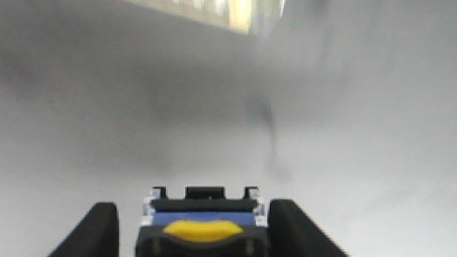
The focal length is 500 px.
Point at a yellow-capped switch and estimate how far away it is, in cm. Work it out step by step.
Location: (212, 231)
Edges: (164, 230), (242, 232)
Apparent size = sqrt((242 - 164)^2 + (232 - 230)^2) = 78 px
Actual size: about 1.6 cm
Distance = focal length * actual size / apparent size = 500 * 1.6 / 78 = 10.3 cm
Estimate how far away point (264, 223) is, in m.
0.109
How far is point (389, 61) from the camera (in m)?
0.209
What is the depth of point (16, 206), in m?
0.212
